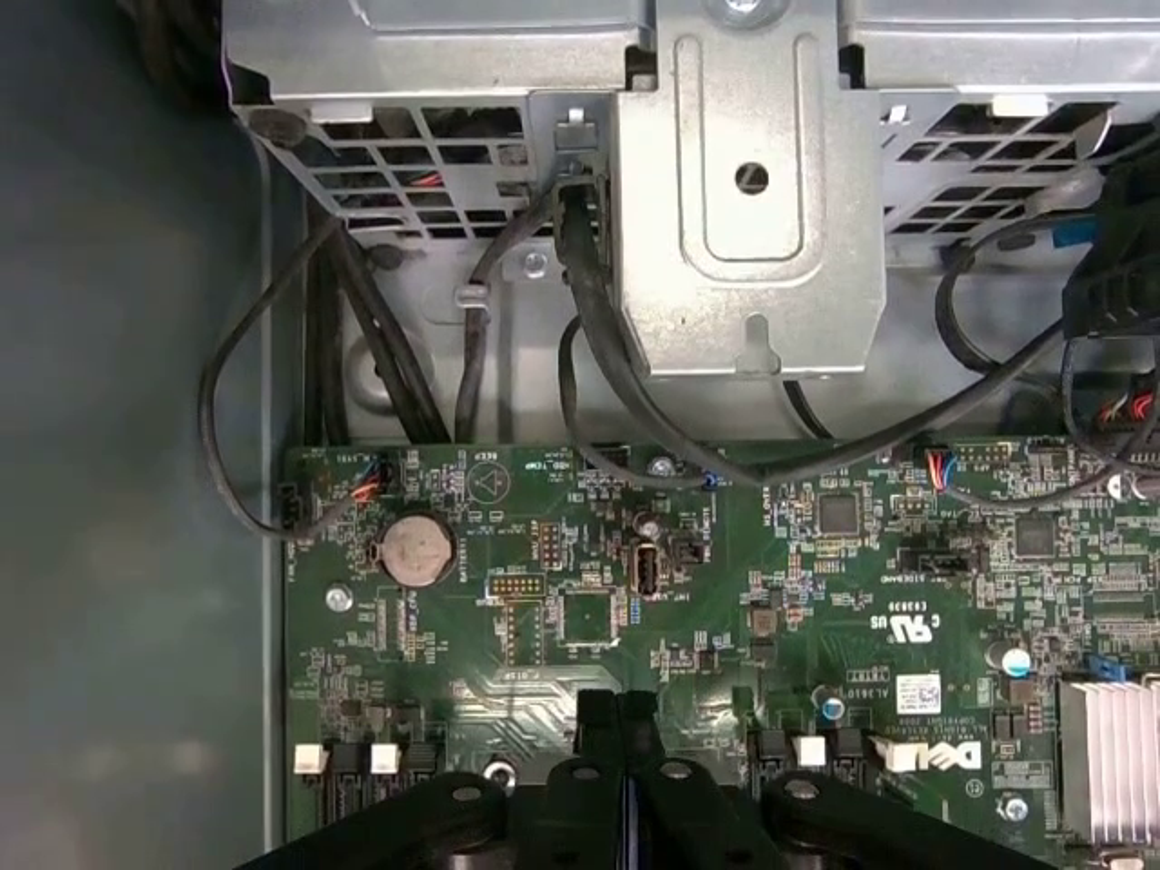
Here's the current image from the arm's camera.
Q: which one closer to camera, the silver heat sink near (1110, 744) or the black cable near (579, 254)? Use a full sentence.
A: Between the black cable near (579, 254) and the silver heat sink near (1110, 744), the nearer to the camera turns out to be the black cable.
